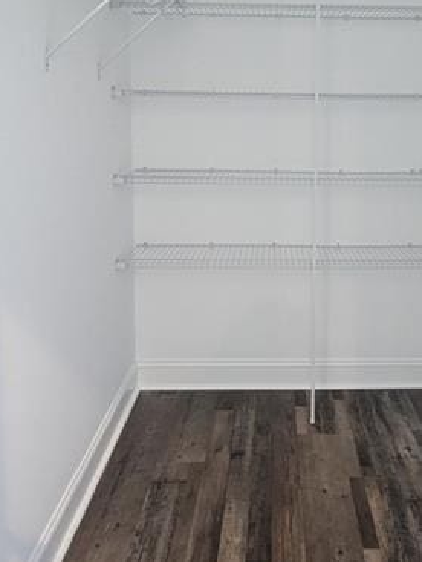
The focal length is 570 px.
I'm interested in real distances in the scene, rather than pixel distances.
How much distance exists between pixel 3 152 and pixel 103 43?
0.94 metres

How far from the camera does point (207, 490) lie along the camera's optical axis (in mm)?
2292

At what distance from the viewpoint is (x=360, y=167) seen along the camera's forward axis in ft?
8.50

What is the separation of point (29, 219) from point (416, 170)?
1743mm

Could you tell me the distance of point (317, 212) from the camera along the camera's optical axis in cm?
266

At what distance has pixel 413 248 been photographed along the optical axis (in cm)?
267

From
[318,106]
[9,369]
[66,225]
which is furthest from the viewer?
[318,106]

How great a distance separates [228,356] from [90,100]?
1417 millimetres

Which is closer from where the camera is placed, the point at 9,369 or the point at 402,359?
the point at 9,369

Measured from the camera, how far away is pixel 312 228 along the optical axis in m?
2.69

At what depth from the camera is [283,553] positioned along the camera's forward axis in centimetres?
198

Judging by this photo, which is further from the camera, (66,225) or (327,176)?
(327,176)

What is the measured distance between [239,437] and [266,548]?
0.62 meters

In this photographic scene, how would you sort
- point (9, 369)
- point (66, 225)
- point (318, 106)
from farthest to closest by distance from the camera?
point (318, 106)
point (66, 225)
point (9, 369)

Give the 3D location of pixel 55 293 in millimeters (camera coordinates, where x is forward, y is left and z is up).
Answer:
(1912, 472, -21)

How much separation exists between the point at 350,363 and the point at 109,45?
1.86 m

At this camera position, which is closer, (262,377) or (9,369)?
(9,369)

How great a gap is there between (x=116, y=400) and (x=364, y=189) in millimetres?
1448

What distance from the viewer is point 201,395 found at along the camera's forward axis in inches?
116

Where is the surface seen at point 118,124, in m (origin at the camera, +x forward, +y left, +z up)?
(2.48, 0.40, 0.68)

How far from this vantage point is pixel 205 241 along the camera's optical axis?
2.77 m

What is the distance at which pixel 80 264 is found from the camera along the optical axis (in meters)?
2.11

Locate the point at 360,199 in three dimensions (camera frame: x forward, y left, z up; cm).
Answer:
(264, -71, 38)
